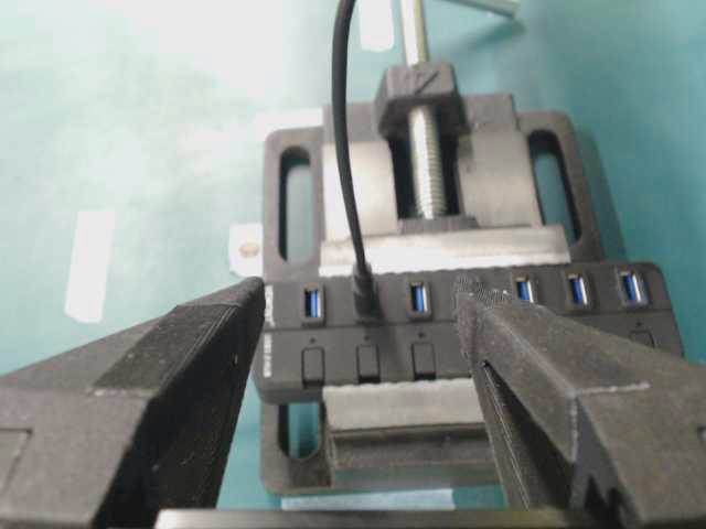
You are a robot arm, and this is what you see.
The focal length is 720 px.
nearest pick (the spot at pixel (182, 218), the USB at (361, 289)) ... the USB at (361, 289)
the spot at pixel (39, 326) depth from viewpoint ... 13.5 inches
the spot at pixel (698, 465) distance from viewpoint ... 2.9 inches
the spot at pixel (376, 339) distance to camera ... 10.7 inches
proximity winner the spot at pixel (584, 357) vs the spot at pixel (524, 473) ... the spot at pixel (584, 357)
